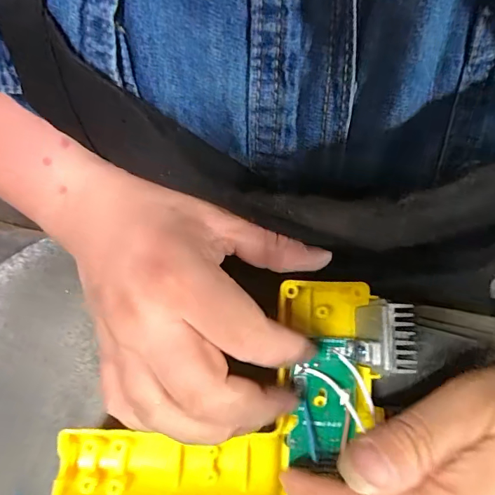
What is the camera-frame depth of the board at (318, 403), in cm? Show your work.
Edges: (325, 338), (319, 467)
True span across the line of sight ≈ 6.4 cm
Span in the image = sqrt((325 - 319)^2 + (467 - 338)^2) = 129 px
Focal length ≈ 410 px
Depth = focal length * true span / span in the image = 410 * 6.4 / 129 = 20.3 cm
